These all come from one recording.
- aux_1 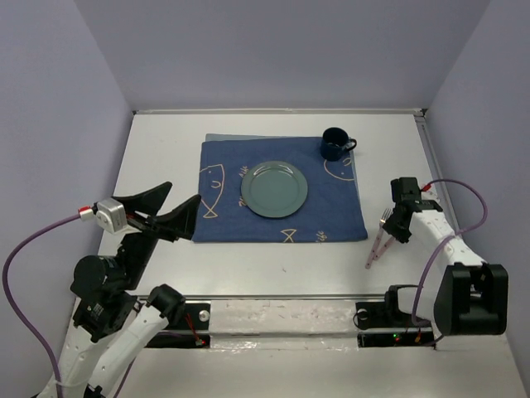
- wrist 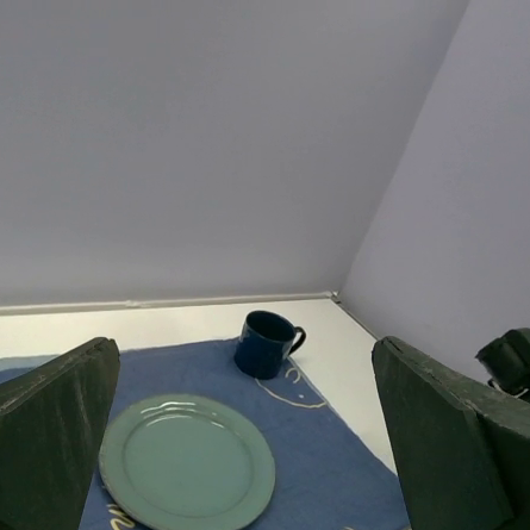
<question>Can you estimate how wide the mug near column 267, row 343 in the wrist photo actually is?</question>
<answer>86 millimetres</answer>
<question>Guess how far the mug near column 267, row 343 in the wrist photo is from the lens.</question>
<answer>746 millimetres</answer>
